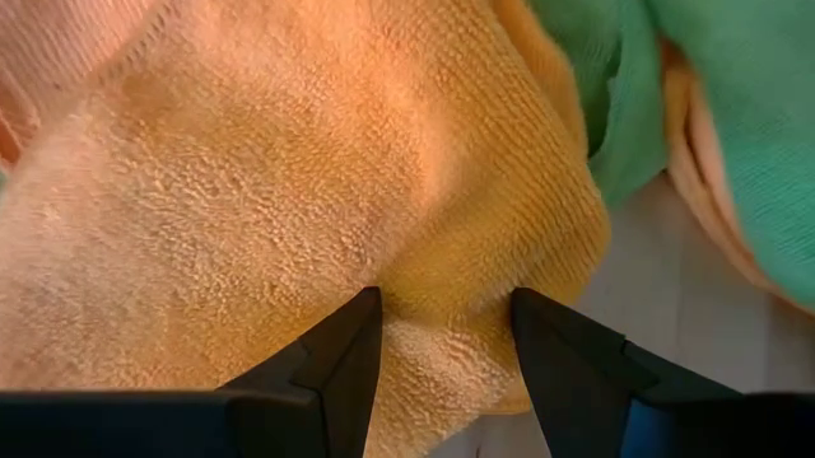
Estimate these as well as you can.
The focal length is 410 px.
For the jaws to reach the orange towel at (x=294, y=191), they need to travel 0.04 meters left, 0.03 meters up and 0.00 meters back.
